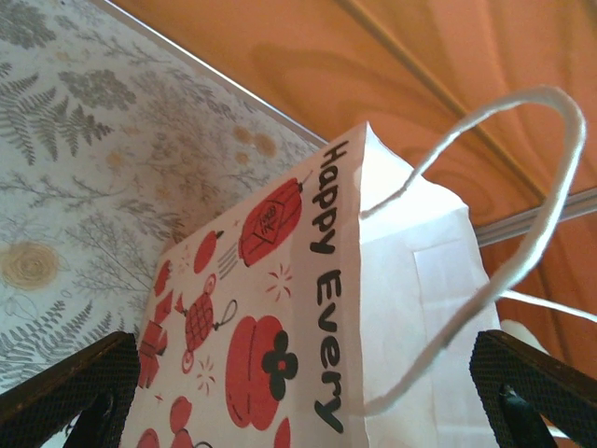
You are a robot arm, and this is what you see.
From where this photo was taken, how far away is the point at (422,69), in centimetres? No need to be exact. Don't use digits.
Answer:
fifty-four centimetres
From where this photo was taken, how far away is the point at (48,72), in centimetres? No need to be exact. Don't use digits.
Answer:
thirty-six centimetres
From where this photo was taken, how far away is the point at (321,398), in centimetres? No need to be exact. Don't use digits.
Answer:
fourteen centimetres
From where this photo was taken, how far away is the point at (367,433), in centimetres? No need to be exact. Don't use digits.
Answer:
twelve centimetres
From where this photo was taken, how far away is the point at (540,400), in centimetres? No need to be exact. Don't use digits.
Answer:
seven centimetres
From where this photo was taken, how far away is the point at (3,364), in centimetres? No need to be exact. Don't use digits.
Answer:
twenty-six centimetres
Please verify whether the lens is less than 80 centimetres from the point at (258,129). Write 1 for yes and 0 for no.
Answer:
1
